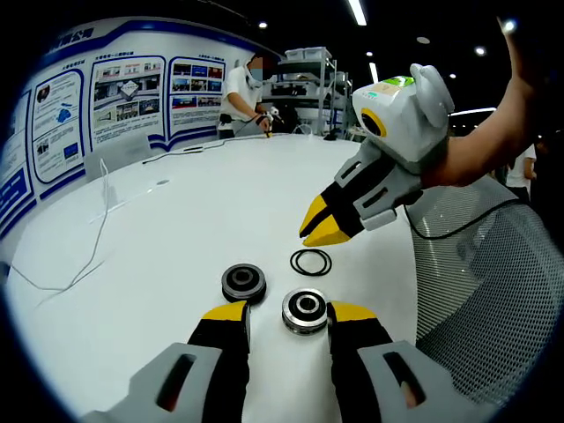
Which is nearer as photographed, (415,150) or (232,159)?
(415,150)

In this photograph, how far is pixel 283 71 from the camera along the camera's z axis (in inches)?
90.79

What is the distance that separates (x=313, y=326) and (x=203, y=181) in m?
0.444

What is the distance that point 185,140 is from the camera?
2119mm

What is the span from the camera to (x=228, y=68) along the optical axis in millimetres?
2126

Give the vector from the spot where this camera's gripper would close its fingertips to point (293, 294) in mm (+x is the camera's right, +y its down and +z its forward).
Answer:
(3, 10, 38)

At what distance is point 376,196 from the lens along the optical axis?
0.151 metres

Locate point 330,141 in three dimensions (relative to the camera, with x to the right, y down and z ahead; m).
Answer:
(0.356, -0.612, 1.405)

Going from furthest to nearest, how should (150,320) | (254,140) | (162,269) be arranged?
1. (254,140)
2. (162,269)
3. (150,320)

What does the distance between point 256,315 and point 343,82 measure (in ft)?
12.958

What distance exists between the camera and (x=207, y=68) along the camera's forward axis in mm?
1829

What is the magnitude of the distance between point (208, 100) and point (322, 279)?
2867 mm

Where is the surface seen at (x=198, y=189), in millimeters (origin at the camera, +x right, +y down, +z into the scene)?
(-207, -65, 405)

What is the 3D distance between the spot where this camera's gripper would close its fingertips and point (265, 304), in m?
0.059

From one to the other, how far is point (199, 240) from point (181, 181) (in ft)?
1.011

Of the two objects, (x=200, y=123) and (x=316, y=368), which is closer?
(x=316, y=368)

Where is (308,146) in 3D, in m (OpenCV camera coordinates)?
(0.130, -0.402, 1.018)

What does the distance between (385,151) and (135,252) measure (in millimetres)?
334

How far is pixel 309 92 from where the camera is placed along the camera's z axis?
218.1 cm

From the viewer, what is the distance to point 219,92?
224.8 cm

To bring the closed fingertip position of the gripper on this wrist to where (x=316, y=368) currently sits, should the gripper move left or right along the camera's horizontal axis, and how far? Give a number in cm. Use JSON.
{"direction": "right", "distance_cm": 2.0}

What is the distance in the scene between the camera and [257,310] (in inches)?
6.19

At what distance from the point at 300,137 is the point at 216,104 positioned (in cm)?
170.5

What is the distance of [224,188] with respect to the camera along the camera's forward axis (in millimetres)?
413

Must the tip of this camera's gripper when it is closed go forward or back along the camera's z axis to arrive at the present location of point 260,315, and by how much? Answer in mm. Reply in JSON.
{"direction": "forward", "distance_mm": 37}

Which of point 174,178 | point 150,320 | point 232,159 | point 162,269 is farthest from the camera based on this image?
point 232,159

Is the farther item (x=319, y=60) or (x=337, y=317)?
(x=319, y=60)
